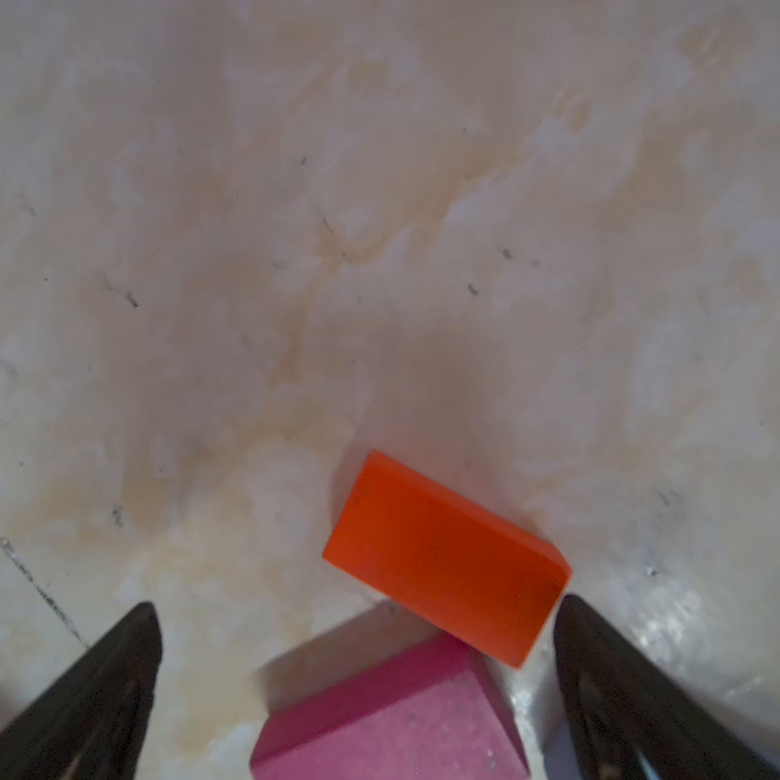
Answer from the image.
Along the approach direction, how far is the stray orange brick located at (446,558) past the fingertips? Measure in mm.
11 mm.
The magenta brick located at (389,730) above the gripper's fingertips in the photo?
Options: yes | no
no
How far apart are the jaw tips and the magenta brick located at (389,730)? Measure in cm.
2.7 cm.
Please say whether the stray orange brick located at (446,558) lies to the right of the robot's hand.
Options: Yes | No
Yes
